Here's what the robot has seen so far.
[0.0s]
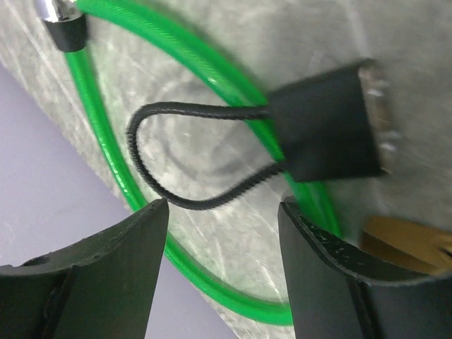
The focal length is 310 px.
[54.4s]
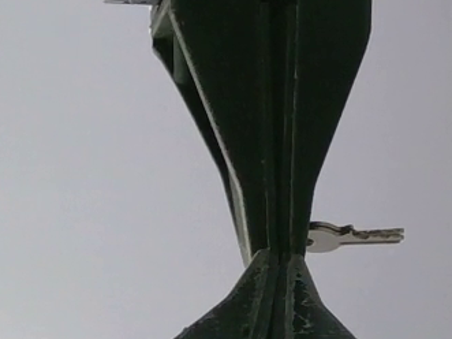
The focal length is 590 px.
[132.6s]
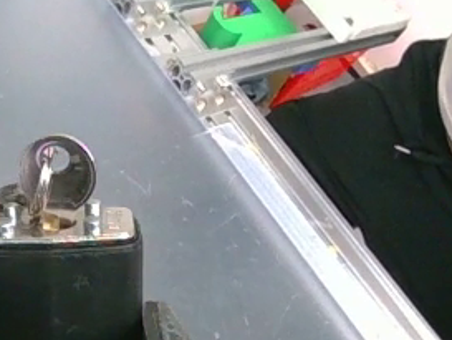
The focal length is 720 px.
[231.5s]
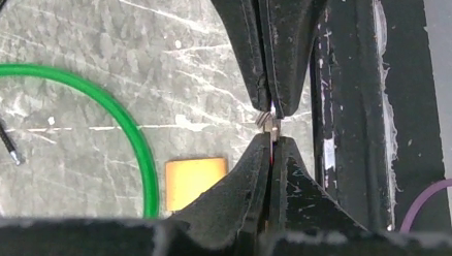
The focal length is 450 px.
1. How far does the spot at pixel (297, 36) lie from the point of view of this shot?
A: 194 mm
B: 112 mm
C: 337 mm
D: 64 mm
B: 112 mm
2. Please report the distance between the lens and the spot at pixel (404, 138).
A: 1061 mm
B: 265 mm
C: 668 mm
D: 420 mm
D: 420 mm
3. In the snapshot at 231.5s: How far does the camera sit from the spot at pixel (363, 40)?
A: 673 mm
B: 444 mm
B: 444 mm
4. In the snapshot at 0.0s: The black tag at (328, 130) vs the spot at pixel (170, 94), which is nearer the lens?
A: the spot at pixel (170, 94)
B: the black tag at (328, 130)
B: the black tag at (328, 130)
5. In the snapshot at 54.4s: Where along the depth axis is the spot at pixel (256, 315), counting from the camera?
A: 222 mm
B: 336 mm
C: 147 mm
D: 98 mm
D: 98 mm
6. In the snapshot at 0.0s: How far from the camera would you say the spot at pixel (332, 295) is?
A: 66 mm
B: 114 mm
A: 66 mm
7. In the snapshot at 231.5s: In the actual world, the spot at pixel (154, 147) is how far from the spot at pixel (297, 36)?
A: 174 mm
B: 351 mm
B: 351 mm
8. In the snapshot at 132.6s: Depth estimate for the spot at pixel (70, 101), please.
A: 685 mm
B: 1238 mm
A: 685 mm
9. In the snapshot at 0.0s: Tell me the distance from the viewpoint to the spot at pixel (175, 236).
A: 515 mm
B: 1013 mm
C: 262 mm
C: 262 mm
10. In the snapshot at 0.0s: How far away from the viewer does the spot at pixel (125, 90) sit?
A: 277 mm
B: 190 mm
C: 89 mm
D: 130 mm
B: 190 mm
